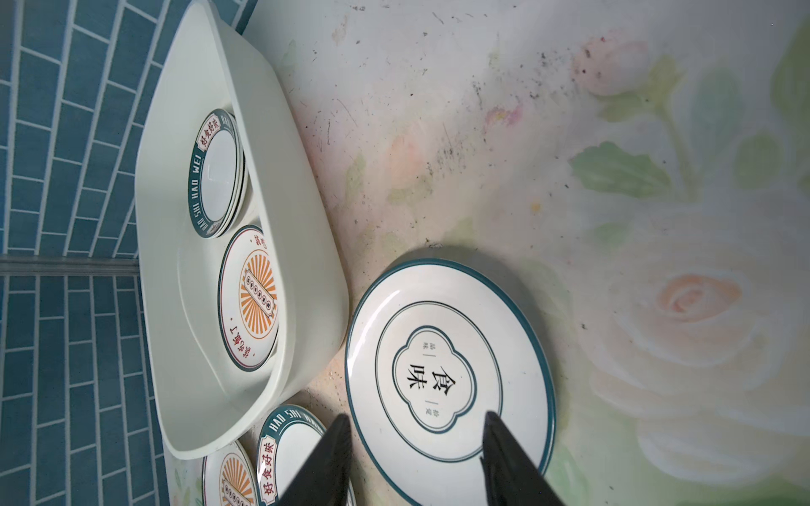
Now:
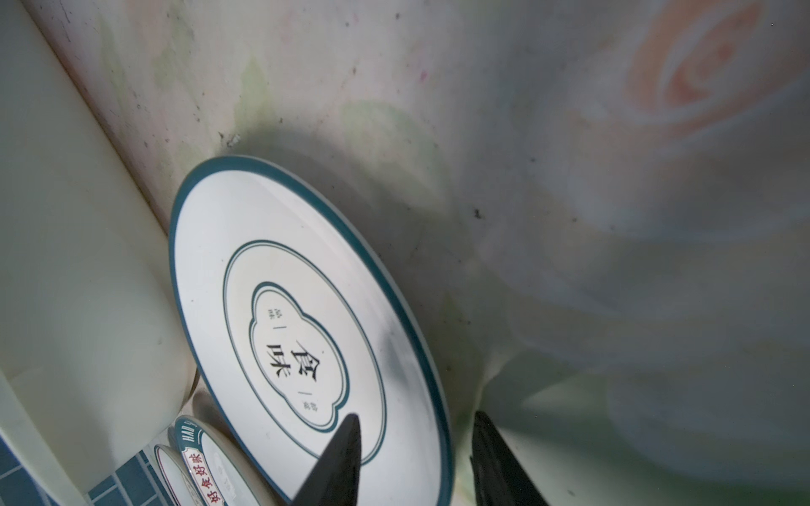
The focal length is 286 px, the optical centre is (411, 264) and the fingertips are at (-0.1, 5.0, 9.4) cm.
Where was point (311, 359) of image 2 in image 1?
[449, 380]
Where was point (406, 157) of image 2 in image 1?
[550, 291]
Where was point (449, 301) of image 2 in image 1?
[558, 364]
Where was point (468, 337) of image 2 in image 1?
[565, 387]
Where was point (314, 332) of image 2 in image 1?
[459, 363]
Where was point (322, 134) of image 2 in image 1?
[502, 264]
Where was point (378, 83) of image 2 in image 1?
[543, 256]
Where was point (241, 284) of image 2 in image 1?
[407, 322]
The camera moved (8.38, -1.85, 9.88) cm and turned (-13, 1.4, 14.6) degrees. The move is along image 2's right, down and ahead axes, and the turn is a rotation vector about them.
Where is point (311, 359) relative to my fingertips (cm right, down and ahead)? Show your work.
Match in image 1: (449, 380)
Lens distortion: small
With the camera's turn undone = (449, 380) rotated by (13, -1.4, -14.6) degrees = (458, 299)
Parallax in x = 458 - 311 = 147 px
Pixels from centre = 458 - 411 = 47 px
Depth = (focal length × move right - pixels from centre × move ahead) / parallax = (286 × 8.38 - 47 × 9.88) / 147 = (2396.68 - 464.36) / 147 = 1932.32 / 147 = 13.1 cm
Right of the camera ≈ -4.6 cm
Down from the camera ≈ 4.1 cm
From the fingertips = (right, down, depth) - fingertips = (-4.6, 4.1, 13.1) - (-0.1, 5.0, 9.4) = (-4.5, -0.9, 3.7) cm
Is that point where the fingertips would close? no
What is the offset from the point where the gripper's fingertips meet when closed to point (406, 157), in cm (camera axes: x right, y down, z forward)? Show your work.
Match in image 1: (550, 291)
Lens distortion: small
With the camera's turn undone = (550, 291) rotated by (13, -1.4, -14.6) degrees = (538, 191)
Parallax in x = 538 - 406 = 132 px
Pixels from centre = 538 - 411 = 127 px
Depth = (focal length × move right - pixels from centre × move ahead) / parallax = (286 × 8.38 - 127 × 9.88) / 132 = (2396.68 - 1254.76) / 132 = 1141.92 / 132 = 8.7 cm
Right of the camera ≈ -0.2 cm
Down from the camera ≈ -3.1 cm
From the fingertips = (right, down, depth) - fingertips = (-0.2, -3.1, 8.7) - (-0.1, 5.0, 9.4) = (-0.1, -8.1, -0.7) cm
Is that point where the fingertips would close? no
